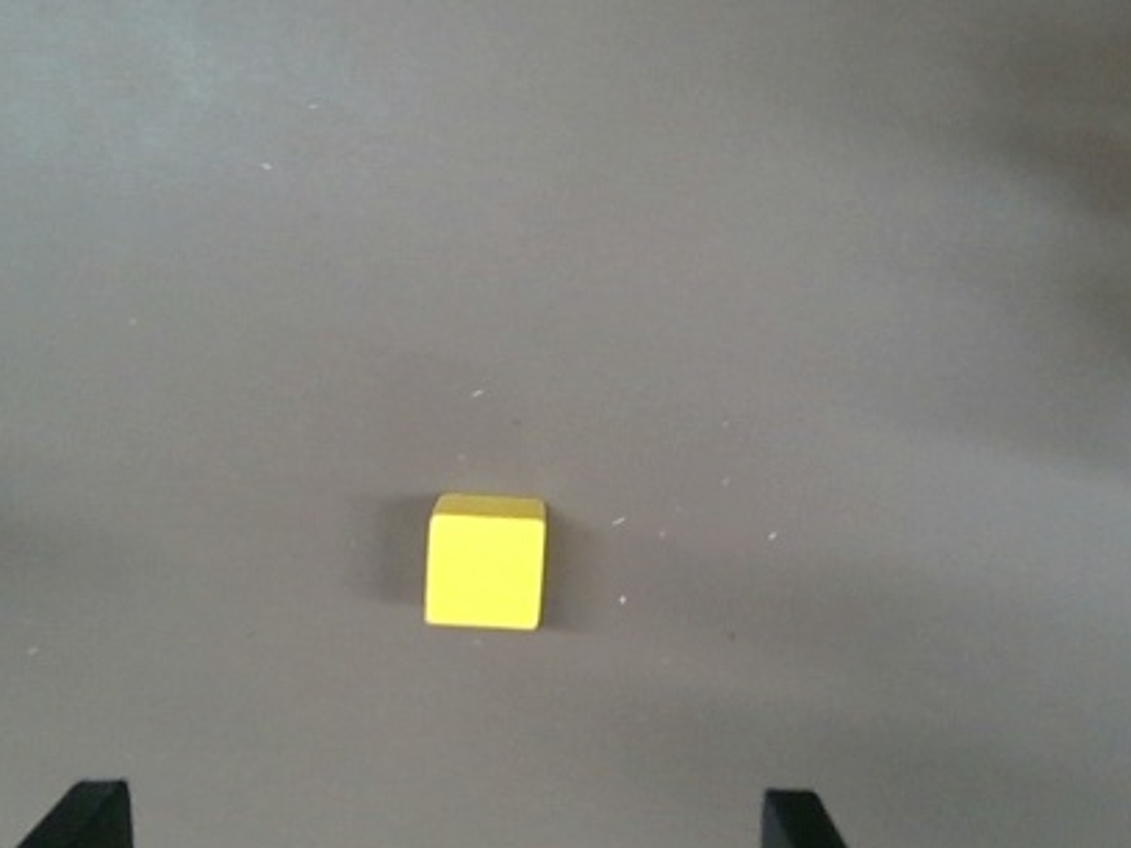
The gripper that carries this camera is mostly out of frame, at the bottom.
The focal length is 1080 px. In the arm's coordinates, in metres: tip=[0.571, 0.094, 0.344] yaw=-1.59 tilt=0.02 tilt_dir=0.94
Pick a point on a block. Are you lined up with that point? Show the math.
Block: at (486, 539)
Going straight down, the gripper lands at: (512, 477)
Gap right in the picture: about -0.011 m
Gap up in the picture: about -0.020 m
Picture right, in the arm's axes = (cos(yaw), sin(yaw)) = (cos(-1.59), sin(-1.59)) = (-0.019, -1.000)
Picture up, in the arm's axes = (-sin(yaw), cos(yaw)) = (1.000, -0.019)
Move = gap right * picture right + gap up * picture up = -0.011 * (-0.019, -1.000) + (-0.020) * (1.000, -0.019) = (-0.020, 0.011) m
New position = tip + move = (0.571, 0.094) + (-0.020, 0.011) = (0.551, 0.105) m
Length of the move = sqrt((-0.020)^2 + 0.011^2) = 0.023 m
Lined up (within 0.02 m)? 0.023 >= 0.02, so no
